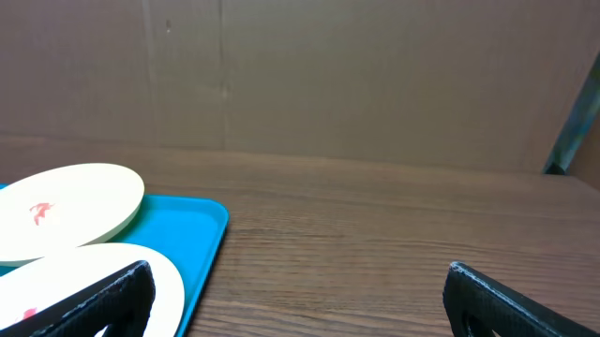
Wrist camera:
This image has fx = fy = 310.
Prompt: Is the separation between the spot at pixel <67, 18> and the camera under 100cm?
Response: Yes

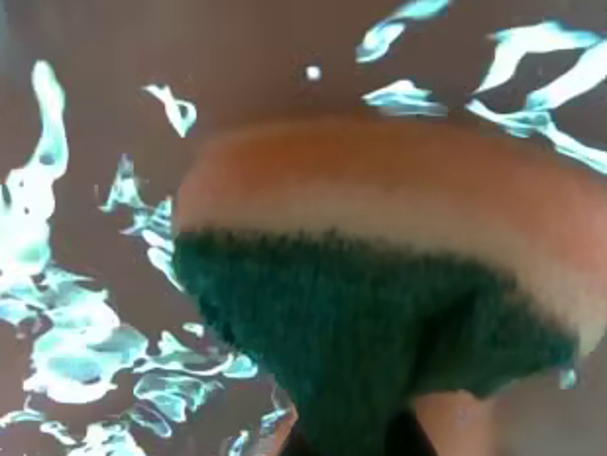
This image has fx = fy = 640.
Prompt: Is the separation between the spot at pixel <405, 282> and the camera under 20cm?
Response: Yes

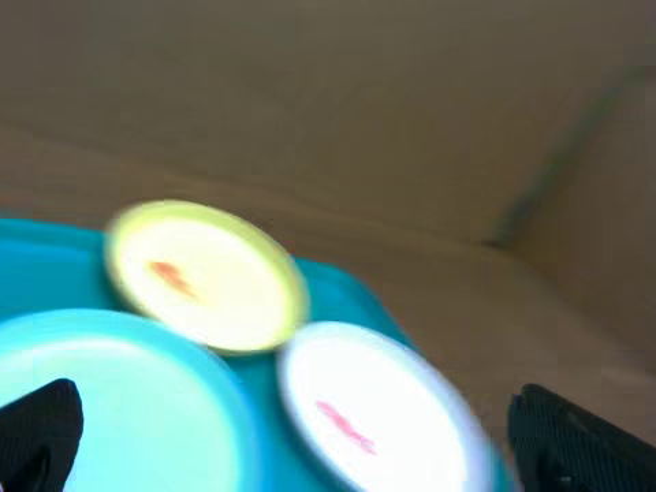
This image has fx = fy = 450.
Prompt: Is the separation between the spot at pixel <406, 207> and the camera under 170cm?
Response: Yes

